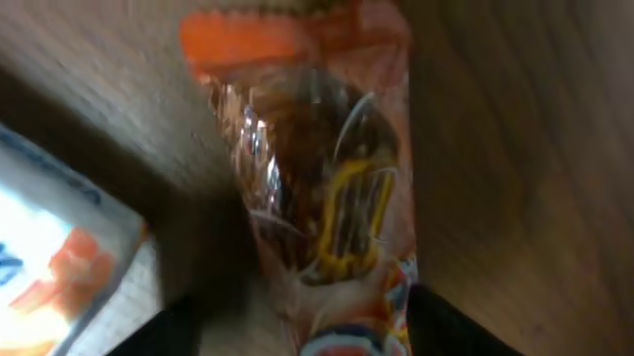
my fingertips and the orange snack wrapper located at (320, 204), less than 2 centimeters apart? No
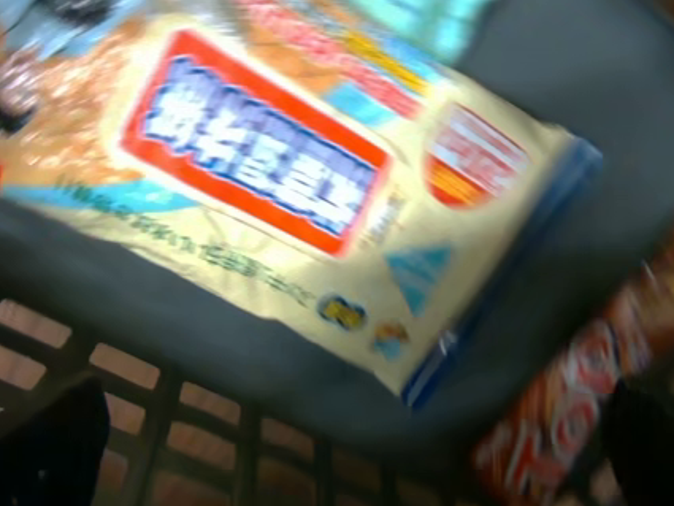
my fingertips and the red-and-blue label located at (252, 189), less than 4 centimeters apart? No
